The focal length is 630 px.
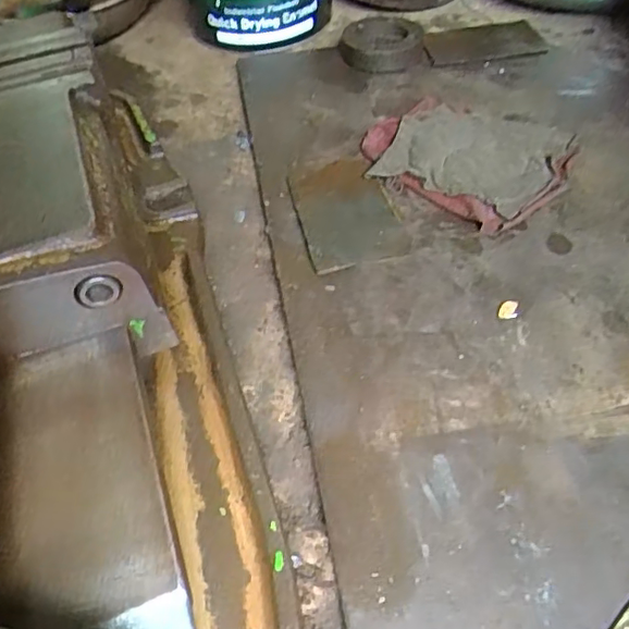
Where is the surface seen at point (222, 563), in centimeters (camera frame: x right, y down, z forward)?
(-4.5, 12.1, 30.6)

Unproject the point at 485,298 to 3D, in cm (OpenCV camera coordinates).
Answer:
(11.5, -1.1, 42.3)

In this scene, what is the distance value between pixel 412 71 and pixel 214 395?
40.8 cm

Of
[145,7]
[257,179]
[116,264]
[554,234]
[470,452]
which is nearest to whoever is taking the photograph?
[116,264]

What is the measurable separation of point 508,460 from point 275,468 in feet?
0.429

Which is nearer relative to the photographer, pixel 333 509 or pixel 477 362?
pixel 333 509

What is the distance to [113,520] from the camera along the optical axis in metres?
0.264

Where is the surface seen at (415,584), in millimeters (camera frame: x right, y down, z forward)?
(49, 131, 305)

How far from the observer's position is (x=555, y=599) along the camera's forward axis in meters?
0.297

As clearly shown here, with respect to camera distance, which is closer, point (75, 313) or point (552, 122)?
point (75, 313)

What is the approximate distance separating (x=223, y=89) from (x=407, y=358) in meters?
0.387

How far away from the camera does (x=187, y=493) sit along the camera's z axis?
1.083 feet

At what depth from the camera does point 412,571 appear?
309 mm

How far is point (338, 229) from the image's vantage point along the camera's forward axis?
473mm

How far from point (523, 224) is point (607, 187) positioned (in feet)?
0.281

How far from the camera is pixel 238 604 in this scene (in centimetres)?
29.3

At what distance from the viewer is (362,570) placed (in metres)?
0.310

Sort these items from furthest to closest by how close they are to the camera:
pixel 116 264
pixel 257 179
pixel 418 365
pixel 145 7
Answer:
pixel 145 7 → pixel 257 179 → pixel 418 365 → pixel 116 264

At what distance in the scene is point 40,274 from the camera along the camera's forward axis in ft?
0.972

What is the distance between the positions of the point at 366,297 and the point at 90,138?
0.200m

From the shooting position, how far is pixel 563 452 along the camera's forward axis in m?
0.351

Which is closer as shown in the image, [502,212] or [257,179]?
[502,212]

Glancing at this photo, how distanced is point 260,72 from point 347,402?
0.423 m
